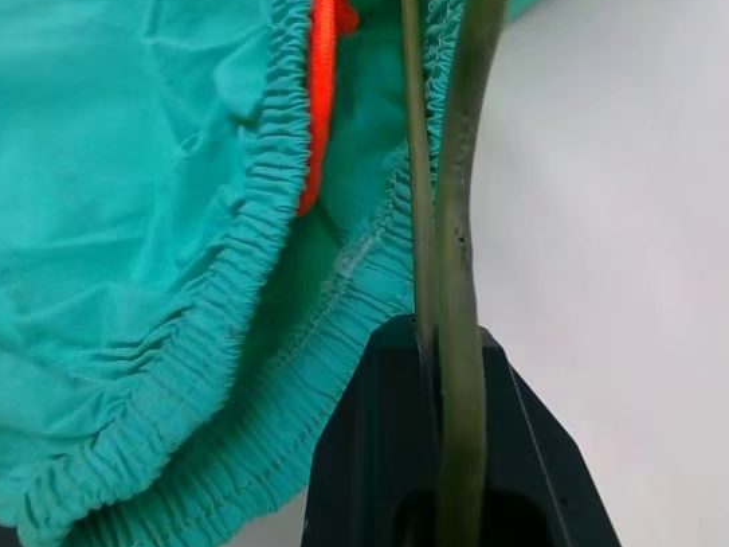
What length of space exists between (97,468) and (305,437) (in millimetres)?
34

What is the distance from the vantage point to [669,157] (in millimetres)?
232

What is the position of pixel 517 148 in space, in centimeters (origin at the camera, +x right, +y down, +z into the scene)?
(6.2, -5.1, 21.5)

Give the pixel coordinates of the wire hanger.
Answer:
(454, 229)

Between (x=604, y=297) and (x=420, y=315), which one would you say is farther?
(x=604, y=297)

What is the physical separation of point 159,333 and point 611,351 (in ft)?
0.56

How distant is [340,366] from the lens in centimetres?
9.9

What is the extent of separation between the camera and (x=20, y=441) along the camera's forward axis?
0.294 ft

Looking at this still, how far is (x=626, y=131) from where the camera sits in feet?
0.75

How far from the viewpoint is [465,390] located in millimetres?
66

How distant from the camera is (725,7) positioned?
0.27m

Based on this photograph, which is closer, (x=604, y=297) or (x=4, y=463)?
(x=4, y=463)

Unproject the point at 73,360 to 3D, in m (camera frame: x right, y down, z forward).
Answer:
(-0.052, 0.016, 0.094)

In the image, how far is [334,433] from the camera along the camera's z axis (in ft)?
0.21

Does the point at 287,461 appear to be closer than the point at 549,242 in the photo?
Yes

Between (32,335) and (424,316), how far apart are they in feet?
0.24

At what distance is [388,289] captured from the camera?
100 millimetres
